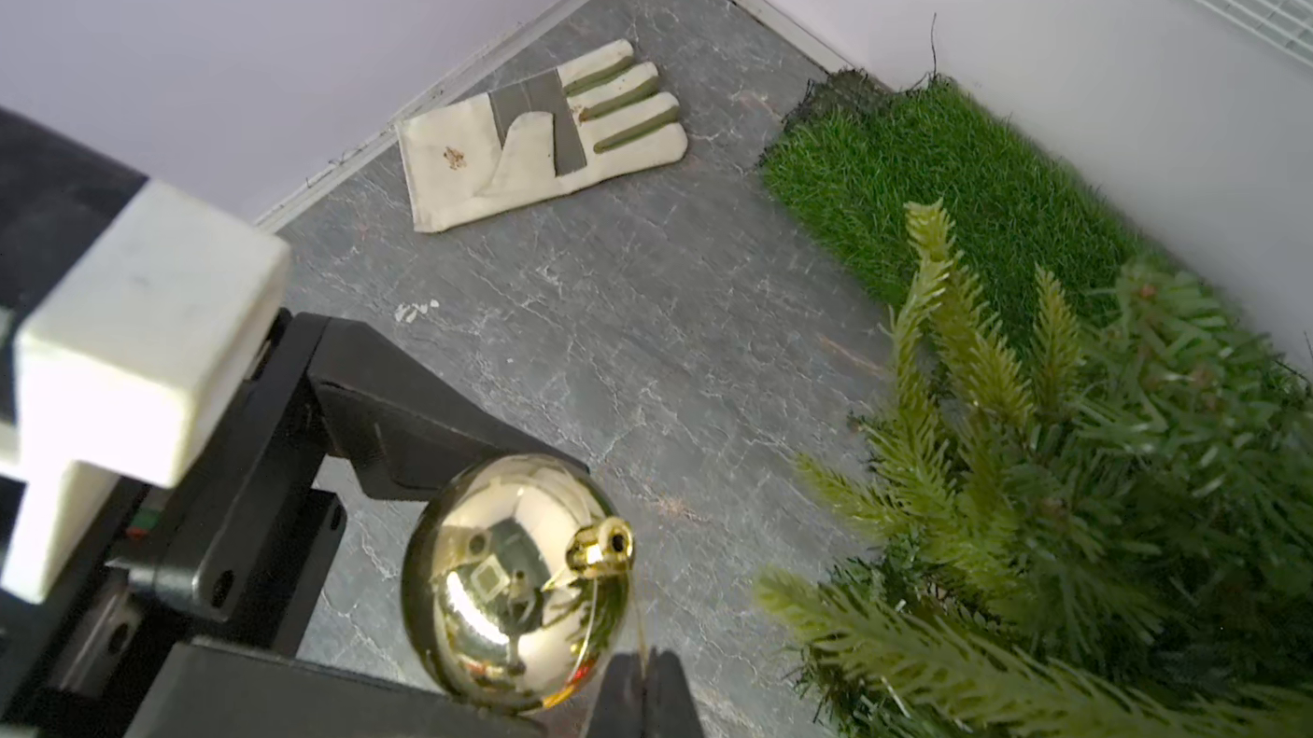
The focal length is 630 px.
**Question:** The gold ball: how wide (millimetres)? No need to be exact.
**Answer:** roughly 55 mm

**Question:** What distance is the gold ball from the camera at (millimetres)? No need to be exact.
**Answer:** roughly 148 mm

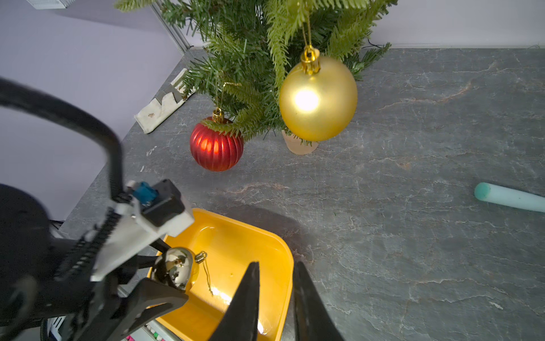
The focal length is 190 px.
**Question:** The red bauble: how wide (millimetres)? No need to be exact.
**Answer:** roughly 39 mm

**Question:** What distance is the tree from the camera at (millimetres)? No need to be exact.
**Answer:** roughly 194 mm

